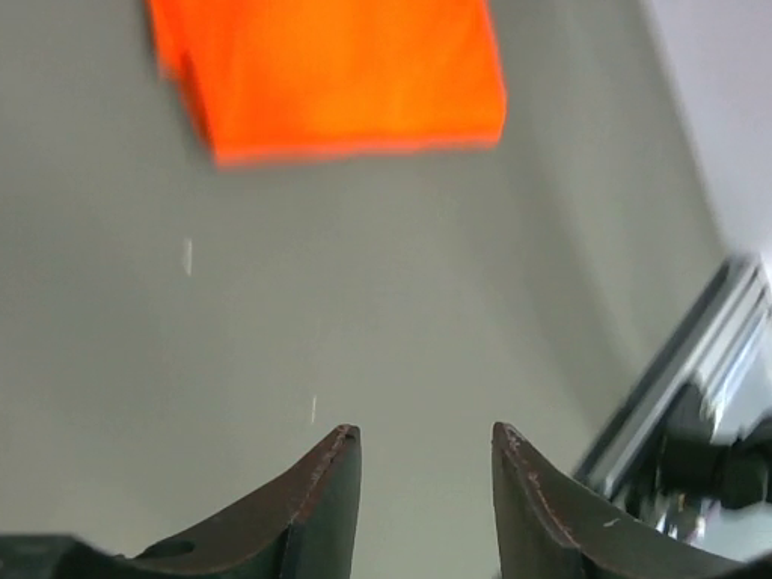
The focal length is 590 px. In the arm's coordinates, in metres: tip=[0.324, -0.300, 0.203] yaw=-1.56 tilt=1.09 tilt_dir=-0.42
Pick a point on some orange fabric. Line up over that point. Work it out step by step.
Orange fabric: pixel (281, 76)
Where the gripper would land: (197, 419)
Error right in the image ≈ 0.027 m
Error up in the image ≈ 0.175 m
Image right, in the arm's axes = (cos(yaw), sin(yaw)) = (cos(-1.56), sin(-1.56)) = (0.011, -1.000)
Image up, in the arm's axes = (-sin(yaw), cos(yaw)) = (1.000, 0.011)
Move = error right * image right + error up * image up = 0.027 * (0.011, -1.000) + 0.175 * (1.000, 0.011) = (0.175, -0.025) m
Target = tip + move = (0.324, -0.300) + (0.175, -0.025) = (0.499, -0.325) m
Distance to move = sqrt(0.175^2 + (-0.025)^2) = 0.177 m
Lined up before moving (within 0.02 m)? 0.177 >= 0.02, so no
